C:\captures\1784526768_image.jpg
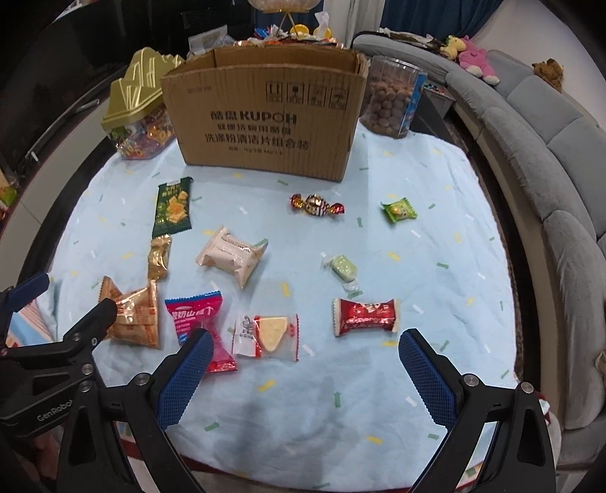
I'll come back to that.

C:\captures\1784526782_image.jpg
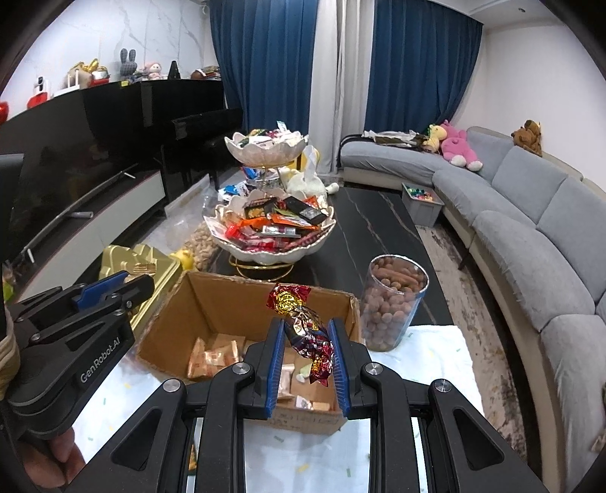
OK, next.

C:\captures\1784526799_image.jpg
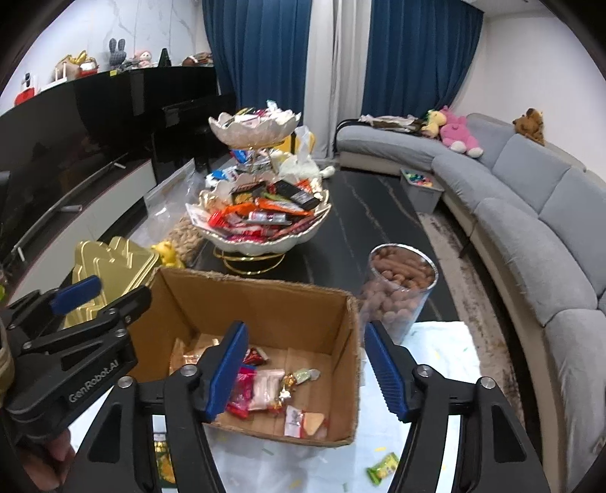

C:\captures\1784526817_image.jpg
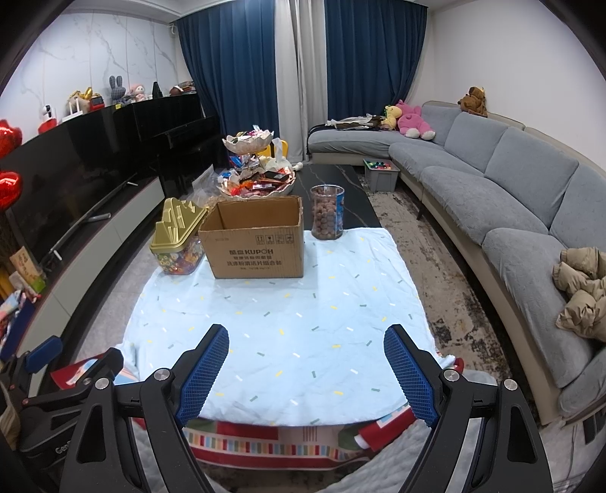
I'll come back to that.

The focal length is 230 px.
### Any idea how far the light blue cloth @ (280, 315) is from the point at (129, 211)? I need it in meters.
1.484

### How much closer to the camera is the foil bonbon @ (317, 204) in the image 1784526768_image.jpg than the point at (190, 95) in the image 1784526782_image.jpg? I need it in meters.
1.293

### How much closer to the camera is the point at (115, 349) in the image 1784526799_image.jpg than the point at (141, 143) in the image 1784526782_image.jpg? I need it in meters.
1.170

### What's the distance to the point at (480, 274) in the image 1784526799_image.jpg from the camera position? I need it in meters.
1.037

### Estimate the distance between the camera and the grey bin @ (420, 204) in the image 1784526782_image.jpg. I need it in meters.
1.442

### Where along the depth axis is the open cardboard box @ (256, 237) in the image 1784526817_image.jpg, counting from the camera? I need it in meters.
0.487

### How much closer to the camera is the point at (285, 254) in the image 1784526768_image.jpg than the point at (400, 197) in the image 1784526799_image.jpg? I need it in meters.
0.518

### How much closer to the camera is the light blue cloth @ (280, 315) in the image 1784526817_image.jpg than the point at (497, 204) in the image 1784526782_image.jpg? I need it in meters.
0.535

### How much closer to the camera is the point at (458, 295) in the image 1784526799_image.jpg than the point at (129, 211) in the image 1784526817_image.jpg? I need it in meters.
0.325

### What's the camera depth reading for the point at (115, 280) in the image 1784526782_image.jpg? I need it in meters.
0.134

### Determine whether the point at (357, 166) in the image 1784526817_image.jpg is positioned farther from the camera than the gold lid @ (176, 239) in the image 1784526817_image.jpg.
yes

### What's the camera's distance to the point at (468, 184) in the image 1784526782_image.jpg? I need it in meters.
1.217

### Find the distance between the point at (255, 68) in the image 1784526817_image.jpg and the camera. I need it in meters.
1.919

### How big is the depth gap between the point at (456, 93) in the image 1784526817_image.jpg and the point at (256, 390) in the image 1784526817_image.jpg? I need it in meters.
1.279

